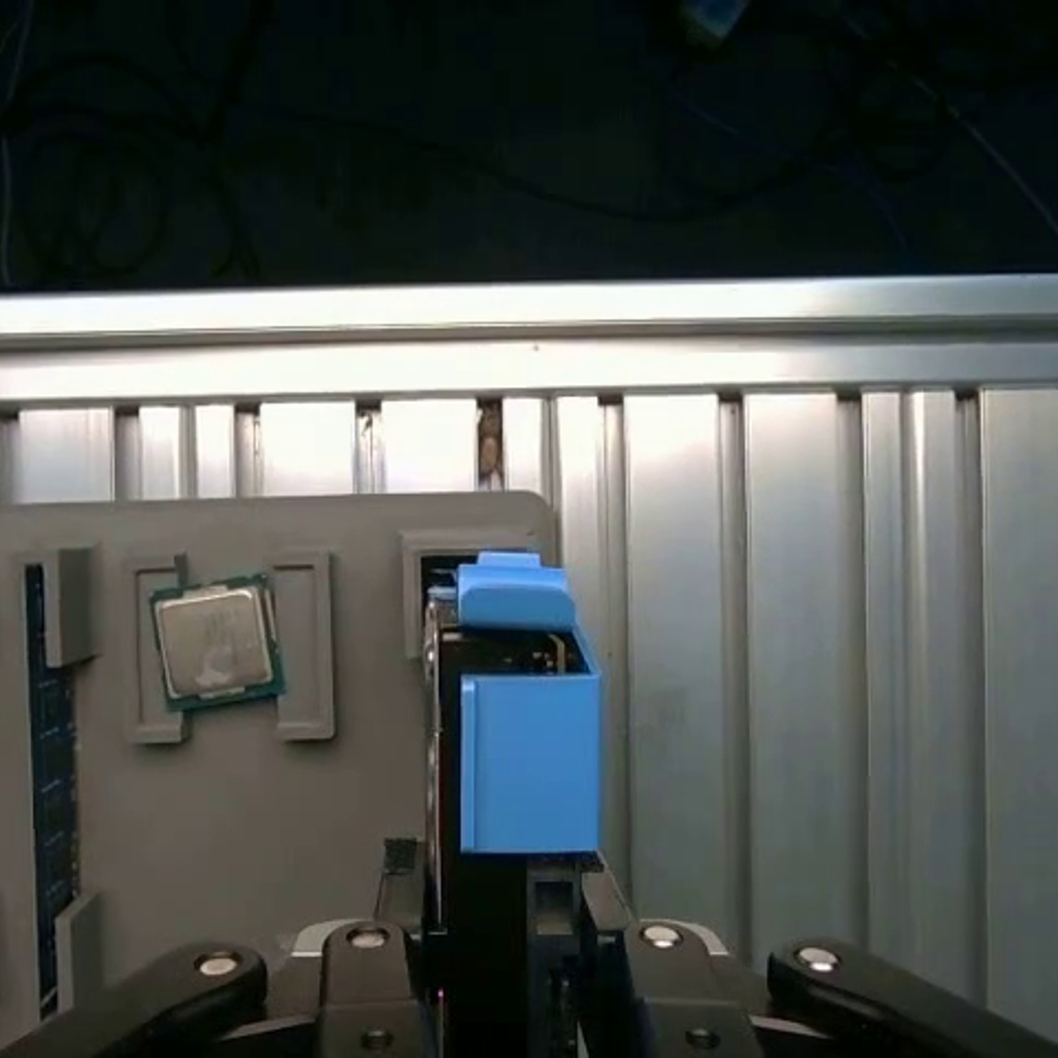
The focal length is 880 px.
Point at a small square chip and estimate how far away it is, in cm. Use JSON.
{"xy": [214, 629], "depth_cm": 26.5}
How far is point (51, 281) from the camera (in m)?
1.095
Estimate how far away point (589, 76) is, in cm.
110.2
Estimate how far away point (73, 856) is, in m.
0.273
